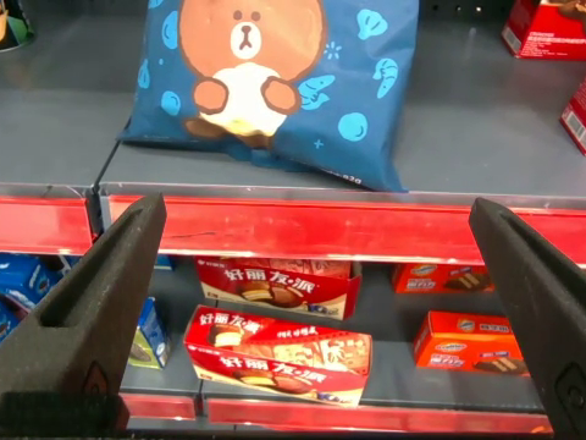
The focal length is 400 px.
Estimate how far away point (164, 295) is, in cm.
65.4
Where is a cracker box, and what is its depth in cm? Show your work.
Location: (300, 361)
Opposite edges: (184, 340), (368, 372)
Size in the image = √((368 - 184)² + (372 - 340)²) = 187 px
Physical size ≈ 22.7 cm
Depth = focal length × physical size / size in the image = 400 × 22.7 / 187 = 48.6 cm
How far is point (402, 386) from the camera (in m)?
0.56
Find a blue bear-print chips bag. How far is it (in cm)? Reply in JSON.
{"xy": [274, 78], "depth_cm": 20.9}
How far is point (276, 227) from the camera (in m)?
0.25
